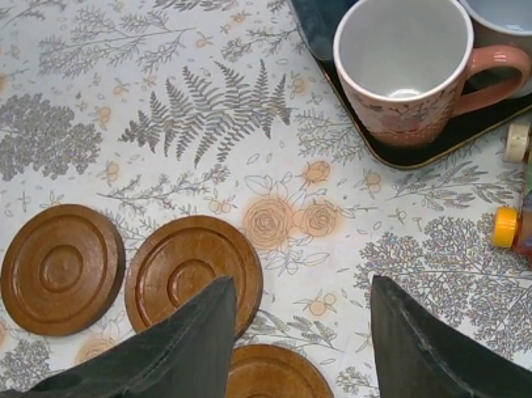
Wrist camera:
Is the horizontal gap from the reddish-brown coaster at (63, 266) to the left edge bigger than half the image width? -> no
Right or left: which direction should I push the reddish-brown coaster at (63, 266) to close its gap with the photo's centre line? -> right
